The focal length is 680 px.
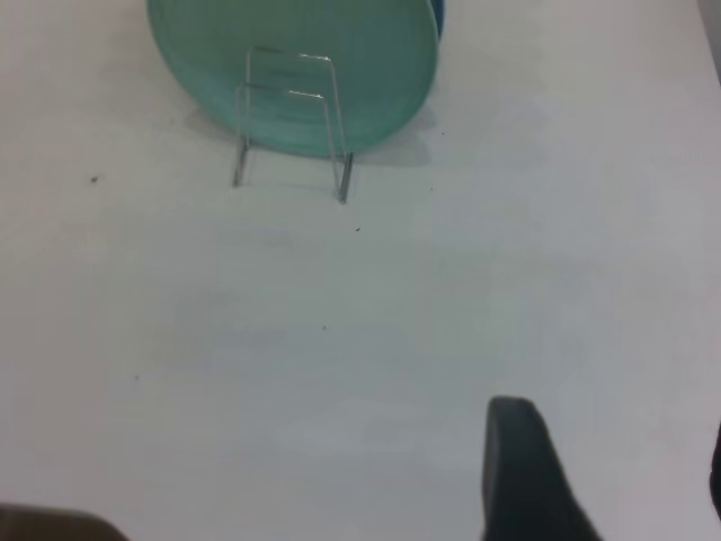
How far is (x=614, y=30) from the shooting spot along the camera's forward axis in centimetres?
64.6

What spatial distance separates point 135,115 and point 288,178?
143 millimetres

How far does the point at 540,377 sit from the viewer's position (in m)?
0.462

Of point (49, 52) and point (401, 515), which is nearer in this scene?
point (401, 515)

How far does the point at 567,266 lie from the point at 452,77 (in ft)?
0.682

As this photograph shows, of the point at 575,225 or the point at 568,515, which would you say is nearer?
the point at 568,515

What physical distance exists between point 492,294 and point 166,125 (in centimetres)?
29.8

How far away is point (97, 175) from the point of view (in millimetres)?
538

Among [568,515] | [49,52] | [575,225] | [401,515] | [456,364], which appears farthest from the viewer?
[49,52]

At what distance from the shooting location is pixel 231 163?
1.799 feet

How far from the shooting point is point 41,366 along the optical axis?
0.454m

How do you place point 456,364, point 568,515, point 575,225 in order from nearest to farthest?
point 568,515, point 456,364, point 575,225

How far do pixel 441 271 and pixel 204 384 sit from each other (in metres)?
0.186

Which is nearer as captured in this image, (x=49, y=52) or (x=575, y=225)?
(x=575, y=225)

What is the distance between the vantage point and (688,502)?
0.422 metres

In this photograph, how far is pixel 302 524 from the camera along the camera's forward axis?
0.408 m

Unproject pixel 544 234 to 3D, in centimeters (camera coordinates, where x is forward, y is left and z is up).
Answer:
(52.3, -14.5, 3.1)

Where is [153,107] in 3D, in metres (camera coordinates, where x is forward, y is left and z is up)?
(0.576, 0.168, 0.141)

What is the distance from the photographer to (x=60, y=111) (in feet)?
1.872

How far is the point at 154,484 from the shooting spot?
1.370 ft

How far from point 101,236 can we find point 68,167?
0.075 meters

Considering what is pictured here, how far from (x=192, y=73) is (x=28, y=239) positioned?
0.172 metres

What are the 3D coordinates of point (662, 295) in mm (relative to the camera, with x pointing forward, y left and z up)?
(499, -223, -14)
